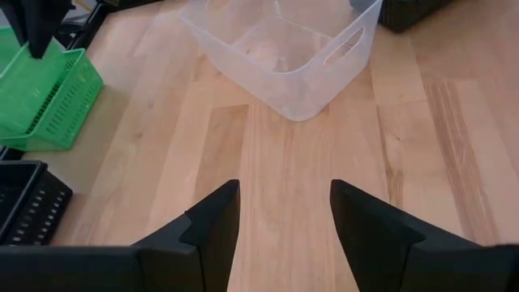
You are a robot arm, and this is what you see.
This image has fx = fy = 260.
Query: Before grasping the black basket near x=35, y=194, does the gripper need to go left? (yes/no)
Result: Yes.
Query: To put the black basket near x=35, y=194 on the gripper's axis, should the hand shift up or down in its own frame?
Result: down
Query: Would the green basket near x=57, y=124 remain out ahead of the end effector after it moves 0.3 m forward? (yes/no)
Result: No.
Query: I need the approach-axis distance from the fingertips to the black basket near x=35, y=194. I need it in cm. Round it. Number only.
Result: 14
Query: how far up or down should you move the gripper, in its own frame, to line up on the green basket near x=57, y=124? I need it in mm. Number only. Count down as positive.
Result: 31
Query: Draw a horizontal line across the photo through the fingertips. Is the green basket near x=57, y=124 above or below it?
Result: Above.
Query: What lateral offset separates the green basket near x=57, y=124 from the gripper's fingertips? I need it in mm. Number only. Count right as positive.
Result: -277
